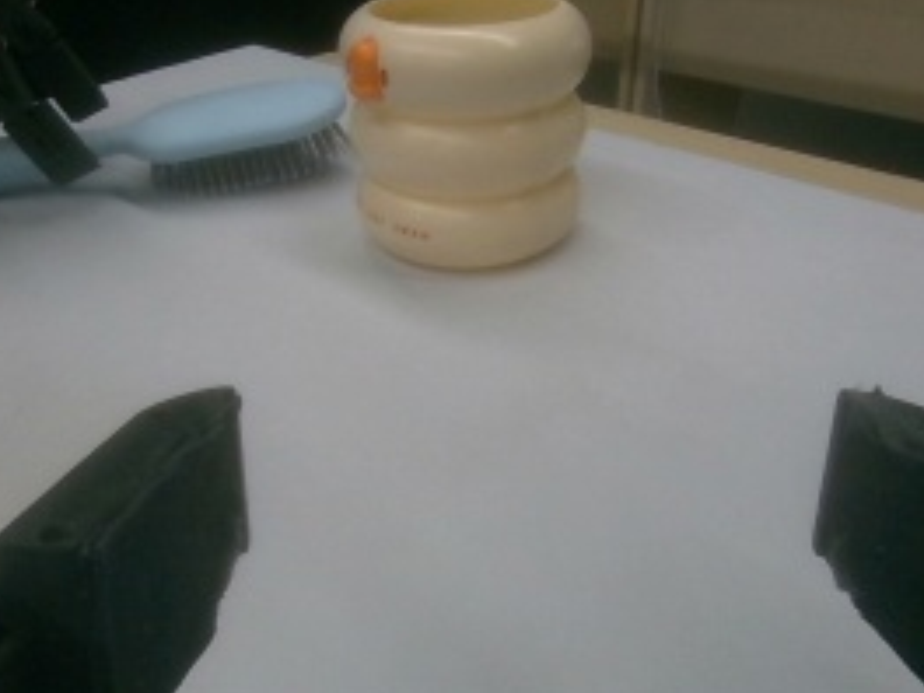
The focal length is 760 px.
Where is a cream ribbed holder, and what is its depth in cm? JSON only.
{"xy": [467, 54], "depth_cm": 27.7}
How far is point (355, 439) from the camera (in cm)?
24.9
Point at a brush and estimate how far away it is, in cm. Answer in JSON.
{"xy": [239, 138], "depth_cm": 39.7}
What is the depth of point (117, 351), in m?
0.291
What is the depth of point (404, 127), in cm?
29.9
